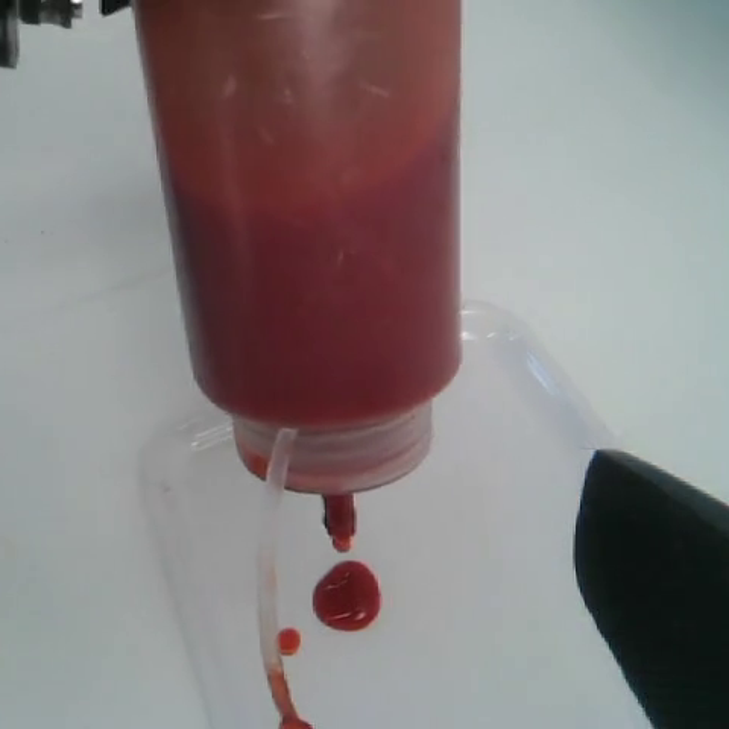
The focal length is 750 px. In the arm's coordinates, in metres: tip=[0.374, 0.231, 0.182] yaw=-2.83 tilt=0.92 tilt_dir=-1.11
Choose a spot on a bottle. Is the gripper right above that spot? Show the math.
Bottle: pixel (306, 114)
Going straight down, the gripper lands at: (347, 694)
Offset right in the picture ≈ 0.011 m (as if seen from straight overhead; perspective puts the point's pixel left of the landing spot)
Offset up in the picture ≈ 0.069 m
Picture right, in the arm's axes = (cos(yaw), sin(yaw)) = (cos(-2.83), sin(-2.83)) = (-0.952, -0.307)
Picture up, in the arm's axes = (-sin(yaw), cos(yaw)) = (0.307, -0.952)
Move = offset right · picture right + offset up · picture up = 0.011 · (-0.952, -0.307) + 0.069 · (0.307, -0.952) = (0.011, -0.069) m
Target = tip + move = (0.374, 0.231) + (0.011, -0.069) = (0.385, 0.162) m
Distance to move = √(0.011² + (-0.069)²) = 0.070 m
Lined up (within 0.02 m)? 0.070 ≥ 0.02, so no
